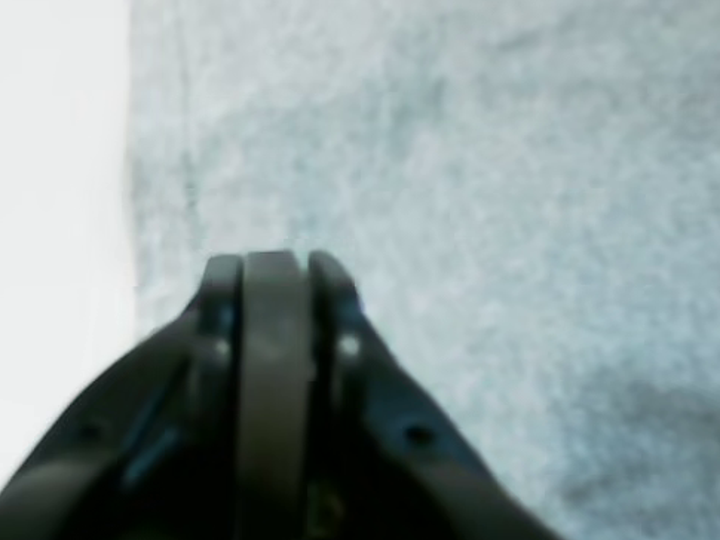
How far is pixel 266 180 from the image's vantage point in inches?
9.56

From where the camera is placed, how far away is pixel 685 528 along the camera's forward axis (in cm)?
19.7

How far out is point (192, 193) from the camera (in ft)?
0.790

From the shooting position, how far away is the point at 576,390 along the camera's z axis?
21.1cm

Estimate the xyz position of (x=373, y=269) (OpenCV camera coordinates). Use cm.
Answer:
(0.3, 0.0, 23.0)

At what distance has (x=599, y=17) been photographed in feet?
0.858

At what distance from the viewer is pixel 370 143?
0.245 m

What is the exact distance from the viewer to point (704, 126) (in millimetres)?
247

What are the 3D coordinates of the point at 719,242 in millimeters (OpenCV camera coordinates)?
(95, -6, 230)

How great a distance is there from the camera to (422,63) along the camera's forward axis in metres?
0.254

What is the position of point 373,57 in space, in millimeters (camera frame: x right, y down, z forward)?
(3, -64, 256)

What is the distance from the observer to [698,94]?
9.87 inches

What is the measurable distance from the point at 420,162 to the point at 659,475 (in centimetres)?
10.7
